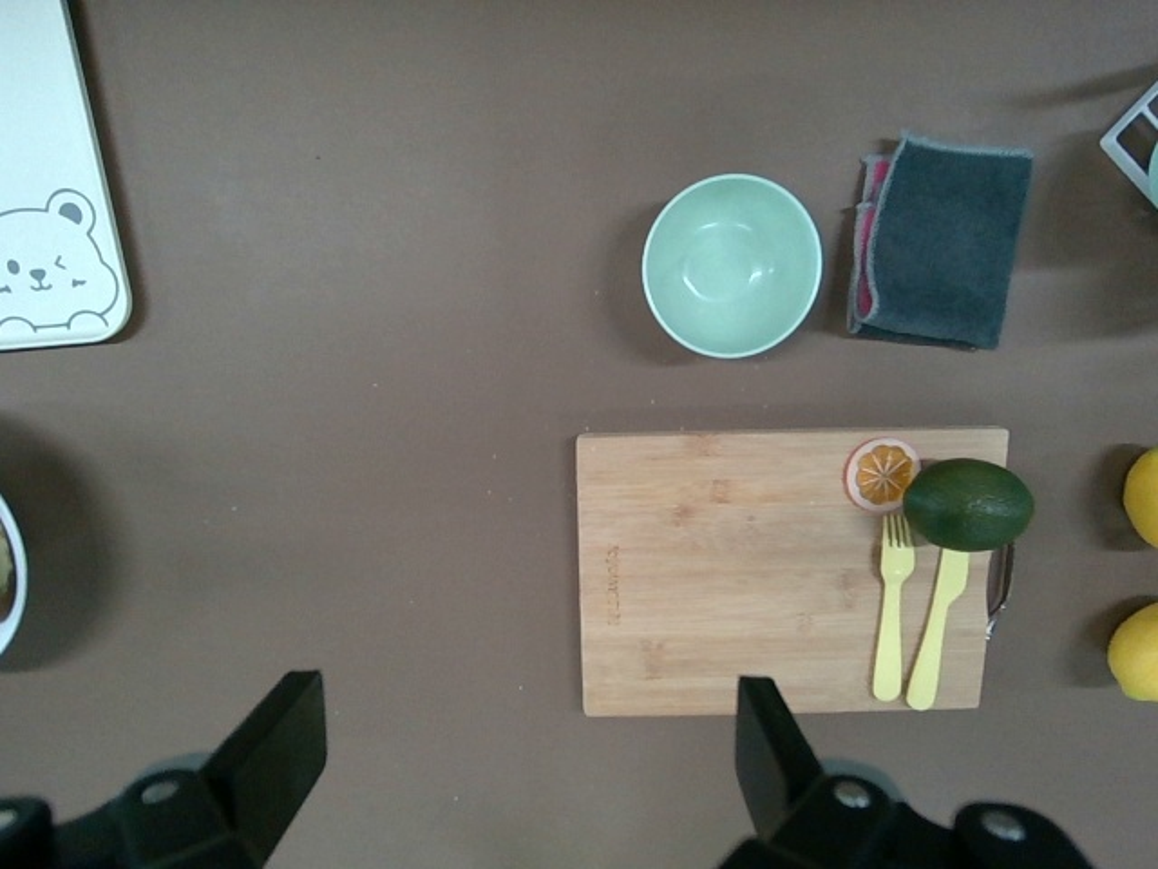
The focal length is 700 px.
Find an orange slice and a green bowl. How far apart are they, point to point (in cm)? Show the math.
Orange slice: at (882, 466), depth ≈ 53.1 cm
Green bowl: at (733, 245), depth ≈ 50.1 cm
Offset across the image ≈ 19.9 cm
Depth offset = 53.1 - 50.1 = 3.0 cm
Straight-line distance = √(offset across the image² + depth offset²) = √(19.9² + 3.0²) = 20.1 cm
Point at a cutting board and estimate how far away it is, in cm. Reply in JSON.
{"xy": [730, 553], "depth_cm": 55.2}
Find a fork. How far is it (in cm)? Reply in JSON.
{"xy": [898, 560], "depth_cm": 54.3}
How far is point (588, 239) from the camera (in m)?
0.52
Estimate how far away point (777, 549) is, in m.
0.55
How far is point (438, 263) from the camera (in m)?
0.52
